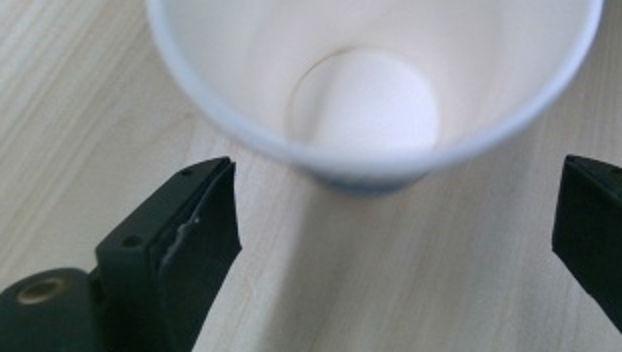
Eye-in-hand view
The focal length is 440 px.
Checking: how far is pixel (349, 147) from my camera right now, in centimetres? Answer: 16cm
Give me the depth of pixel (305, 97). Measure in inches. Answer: 6in
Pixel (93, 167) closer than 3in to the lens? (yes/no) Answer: no
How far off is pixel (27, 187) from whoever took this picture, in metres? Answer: 0.16m
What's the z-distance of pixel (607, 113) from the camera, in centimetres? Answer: 16cm
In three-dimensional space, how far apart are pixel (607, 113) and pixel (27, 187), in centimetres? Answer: 22cm
